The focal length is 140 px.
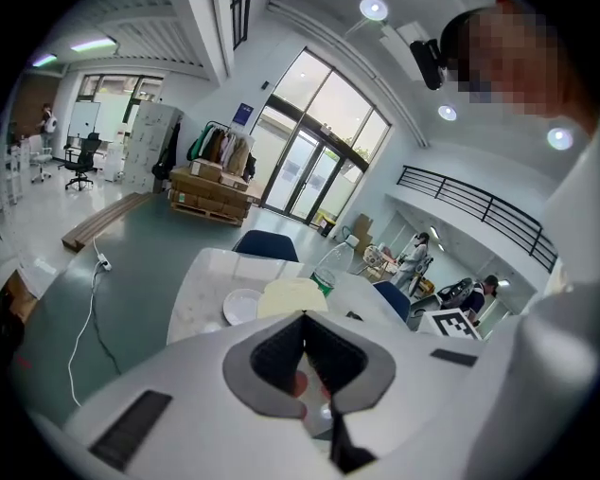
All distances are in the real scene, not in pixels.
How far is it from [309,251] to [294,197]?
1.850m

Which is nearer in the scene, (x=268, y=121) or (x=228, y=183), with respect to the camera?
(x=228, y=183)

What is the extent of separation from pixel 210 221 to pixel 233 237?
1.679ft

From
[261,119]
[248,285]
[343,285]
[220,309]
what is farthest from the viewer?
[261,119]

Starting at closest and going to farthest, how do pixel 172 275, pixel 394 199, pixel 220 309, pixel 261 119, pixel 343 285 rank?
pixel 220 309
pixel 343 285
pixel 172 275
pixel 261 119
pixel 394 199

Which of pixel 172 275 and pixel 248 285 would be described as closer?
pixel 248 285

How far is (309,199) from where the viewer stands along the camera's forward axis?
4.301 m

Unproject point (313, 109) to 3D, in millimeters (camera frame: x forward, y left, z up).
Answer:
(3003, -353, 3473)

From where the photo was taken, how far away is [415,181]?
151.13 inches

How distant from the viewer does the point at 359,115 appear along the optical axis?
3361mm

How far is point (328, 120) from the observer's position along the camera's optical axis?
3.261m

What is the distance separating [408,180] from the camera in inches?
160.26

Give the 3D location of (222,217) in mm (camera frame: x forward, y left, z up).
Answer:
(2240, 1305, 386)

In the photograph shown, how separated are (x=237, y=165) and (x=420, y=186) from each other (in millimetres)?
5323

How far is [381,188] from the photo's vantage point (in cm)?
445.7

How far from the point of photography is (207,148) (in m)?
2.180

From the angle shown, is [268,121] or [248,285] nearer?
[248,285]

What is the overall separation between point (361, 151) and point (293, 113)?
93.61 inches

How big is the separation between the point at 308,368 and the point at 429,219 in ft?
19.903

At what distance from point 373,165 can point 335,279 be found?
4975 millimetres

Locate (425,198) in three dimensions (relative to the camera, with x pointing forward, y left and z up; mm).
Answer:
(3460, -3853, 1293)

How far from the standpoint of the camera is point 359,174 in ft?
14.319

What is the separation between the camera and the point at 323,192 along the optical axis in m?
4.297
